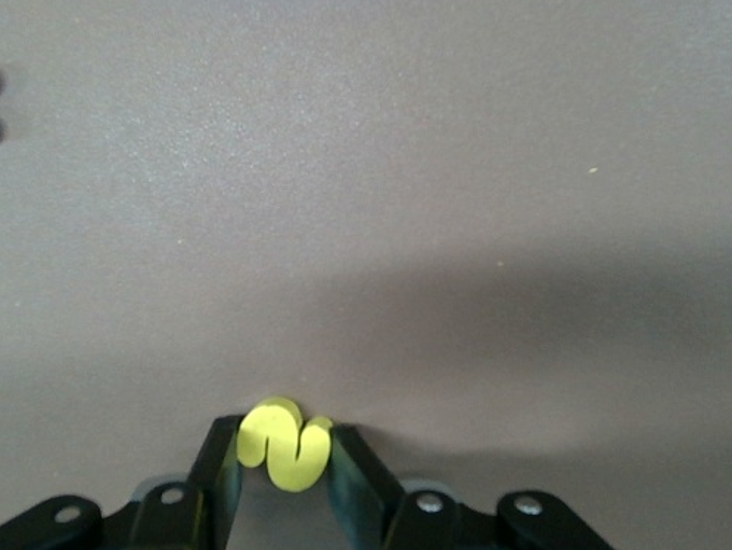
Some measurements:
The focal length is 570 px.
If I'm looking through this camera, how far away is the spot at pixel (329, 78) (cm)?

14.8 cm.

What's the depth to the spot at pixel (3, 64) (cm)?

15.5 cm.

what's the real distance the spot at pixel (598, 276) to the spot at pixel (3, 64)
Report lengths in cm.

17.5 cm.

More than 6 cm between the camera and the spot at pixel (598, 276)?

Yep.

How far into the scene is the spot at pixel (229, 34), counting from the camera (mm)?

149 mm.

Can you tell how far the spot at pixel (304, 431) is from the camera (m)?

0.149 m.

